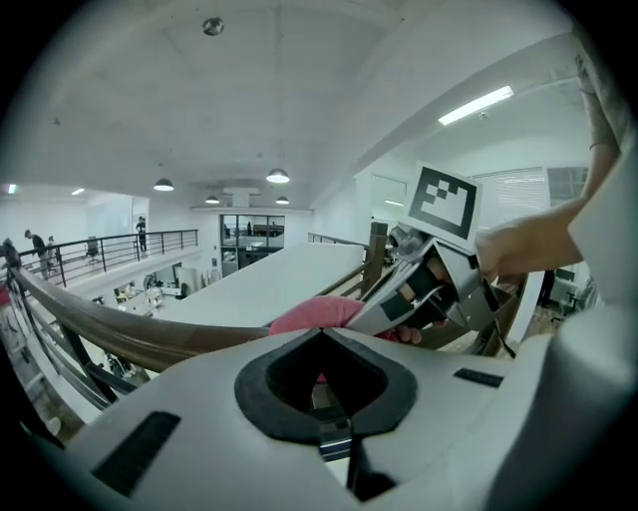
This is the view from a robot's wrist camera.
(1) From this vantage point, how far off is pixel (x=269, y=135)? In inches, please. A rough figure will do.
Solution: Around 126 inches.
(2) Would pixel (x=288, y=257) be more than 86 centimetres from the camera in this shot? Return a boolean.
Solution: true
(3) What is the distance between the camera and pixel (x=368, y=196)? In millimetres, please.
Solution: Roughly 2778 millimetres from the viewpoint.
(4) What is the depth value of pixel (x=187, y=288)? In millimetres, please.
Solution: About 6594 millimetres.
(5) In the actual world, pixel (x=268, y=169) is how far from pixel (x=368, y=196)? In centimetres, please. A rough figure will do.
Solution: The distance is about 416 centimetres.
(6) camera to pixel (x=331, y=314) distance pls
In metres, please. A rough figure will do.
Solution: It's about 0.17 metres away.
